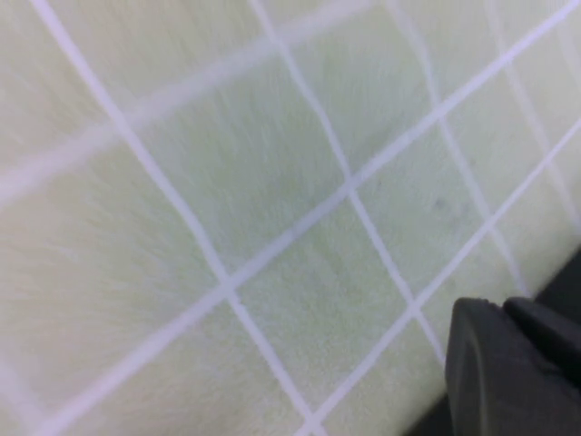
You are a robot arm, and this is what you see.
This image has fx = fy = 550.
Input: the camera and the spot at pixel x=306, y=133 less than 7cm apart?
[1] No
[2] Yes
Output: [1]
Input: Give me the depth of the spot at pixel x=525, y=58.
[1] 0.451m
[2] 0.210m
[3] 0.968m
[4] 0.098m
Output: [2]
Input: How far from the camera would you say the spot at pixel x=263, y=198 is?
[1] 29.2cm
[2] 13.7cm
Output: [2]
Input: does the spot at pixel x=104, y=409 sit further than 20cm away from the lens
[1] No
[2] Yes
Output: [1]
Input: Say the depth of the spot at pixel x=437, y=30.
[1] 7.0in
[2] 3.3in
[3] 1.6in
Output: [1]
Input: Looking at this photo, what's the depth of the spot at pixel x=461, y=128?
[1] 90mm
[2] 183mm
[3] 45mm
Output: [2]
